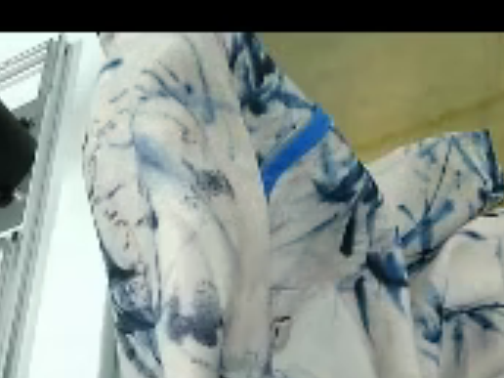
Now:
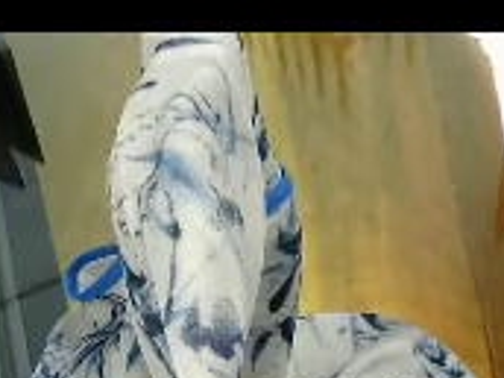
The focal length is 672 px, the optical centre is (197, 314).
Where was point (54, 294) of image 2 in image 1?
hidden
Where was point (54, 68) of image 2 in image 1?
out of view
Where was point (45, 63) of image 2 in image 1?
out of view
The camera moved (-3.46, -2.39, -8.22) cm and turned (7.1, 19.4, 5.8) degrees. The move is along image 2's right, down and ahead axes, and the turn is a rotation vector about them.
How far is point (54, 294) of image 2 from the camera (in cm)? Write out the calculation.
Same point in image 1: hidden, so can't triangulate
Estimated depth ~ 59.5 cm
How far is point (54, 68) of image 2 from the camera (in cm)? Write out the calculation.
Same point in image 1: out of view, so can't triangulate
Estimated depth ~ 81.3 cm
